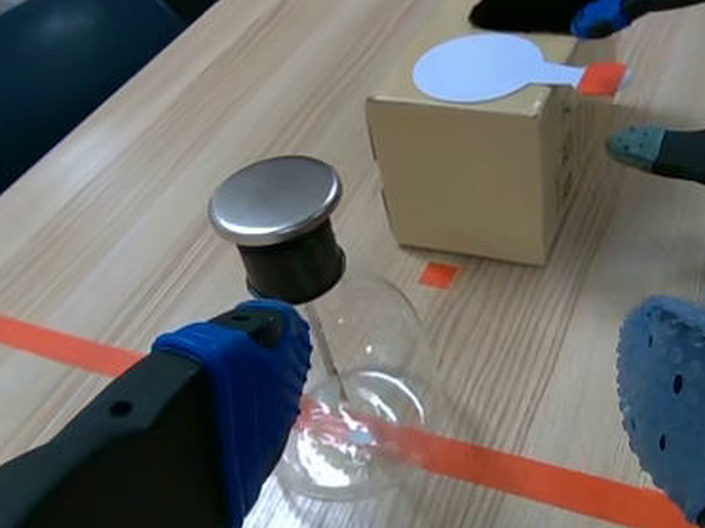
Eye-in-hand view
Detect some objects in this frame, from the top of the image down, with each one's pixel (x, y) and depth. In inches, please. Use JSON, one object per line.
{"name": "white paper paddle", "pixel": [468, 69], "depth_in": 15.8}
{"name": "glass bottle", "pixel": [371, 378], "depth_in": 15.6}

